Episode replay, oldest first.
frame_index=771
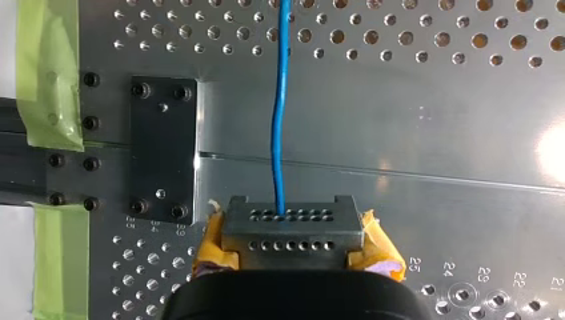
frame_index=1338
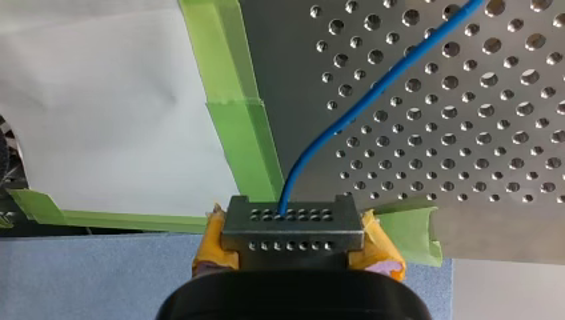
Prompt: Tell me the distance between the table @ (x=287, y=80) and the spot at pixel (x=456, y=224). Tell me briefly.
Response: 6.6 inches or so.

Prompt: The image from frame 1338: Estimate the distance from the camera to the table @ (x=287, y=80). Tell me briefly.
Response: Somewhere near 10.3 inches.

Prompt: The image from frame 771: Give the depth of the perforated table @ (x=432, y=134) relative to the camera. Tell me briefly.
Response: Somewhere near 9.4 inches.

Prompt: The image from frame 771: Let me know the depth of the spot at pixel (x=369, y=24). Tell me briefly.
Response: Maybe 9.4 inches.

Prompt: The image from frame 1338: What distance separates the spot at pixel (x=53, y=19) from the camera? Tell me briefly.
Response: Roughly 11.2 inches.

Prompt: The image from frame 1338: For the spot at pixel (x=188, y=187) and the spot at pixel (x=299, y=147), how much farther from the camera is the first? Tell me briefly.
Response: Around 2.6 inches deeper.

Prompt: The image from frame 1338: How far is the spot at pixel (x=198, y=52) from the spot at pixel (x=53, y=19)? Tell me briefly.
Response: Roughly 4.4 inches in a straight line.

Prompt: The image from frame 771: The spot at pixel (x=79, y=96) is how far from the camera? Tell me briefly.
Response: Maybe 11.4 inches.

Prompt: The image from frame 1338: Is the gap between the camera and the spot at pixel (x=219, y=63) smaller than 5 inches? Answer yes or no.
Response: no

